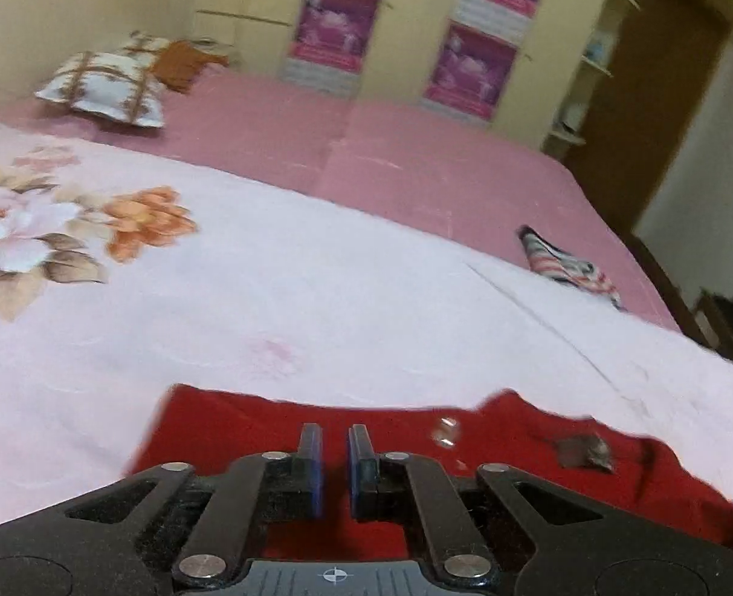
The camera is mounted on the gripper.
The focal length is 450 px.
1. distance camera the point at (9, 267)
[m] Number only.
0.214
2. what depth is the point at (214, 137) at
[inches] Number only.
46.0
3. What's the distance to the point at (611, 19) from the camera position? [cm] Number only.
218.5
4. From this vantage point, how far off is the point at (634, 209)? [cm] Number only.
302.1
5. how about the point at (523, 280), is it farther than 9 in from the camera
Yes
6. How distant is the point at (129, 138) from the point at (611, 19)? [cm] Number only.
285.9
